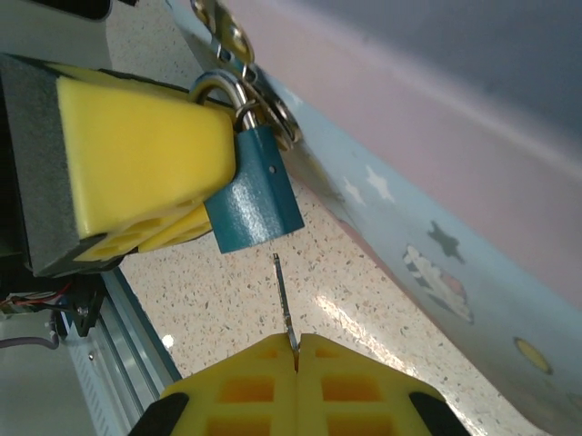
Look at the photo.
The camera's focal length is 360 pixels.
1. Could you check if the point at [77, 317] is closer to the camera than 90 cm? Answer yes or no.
Yes.
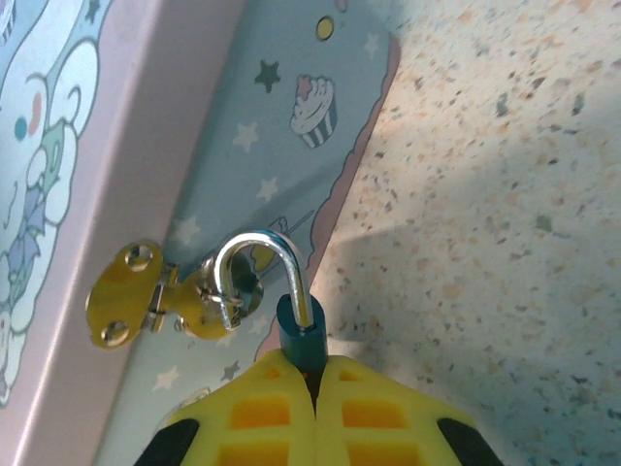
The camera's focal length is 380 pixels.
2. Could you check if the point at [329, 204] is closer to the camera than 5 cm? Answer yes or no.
No.
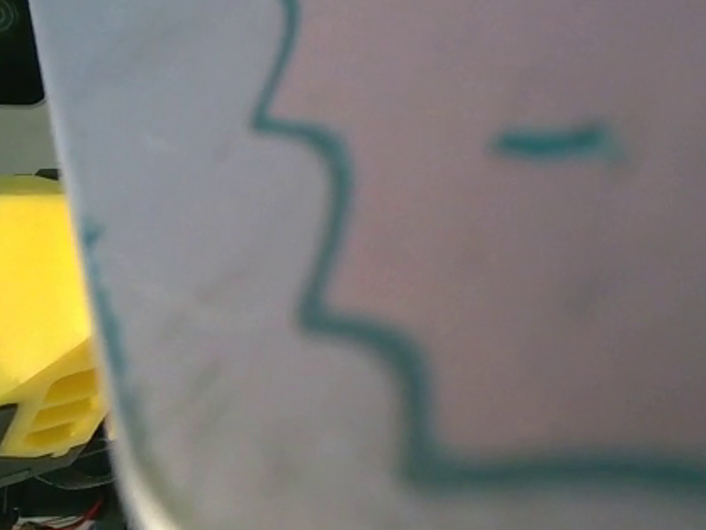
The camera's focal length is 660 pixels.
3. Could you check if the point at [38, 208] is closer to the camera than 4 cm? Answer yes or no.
No.
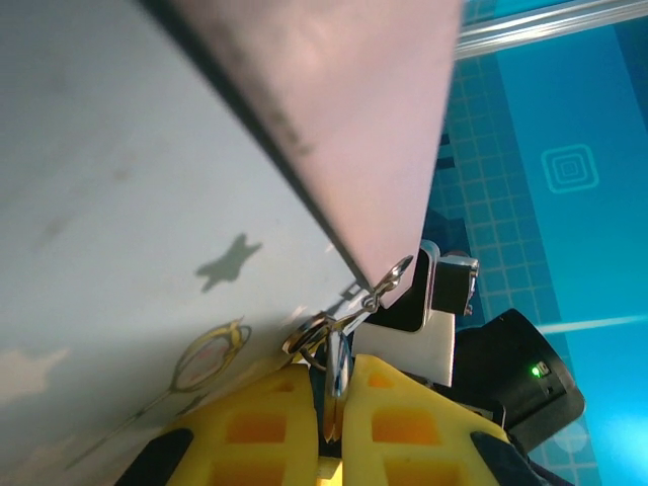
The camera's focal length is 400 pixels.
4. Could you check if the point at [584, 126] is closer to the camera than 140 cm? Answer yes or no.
Yes.
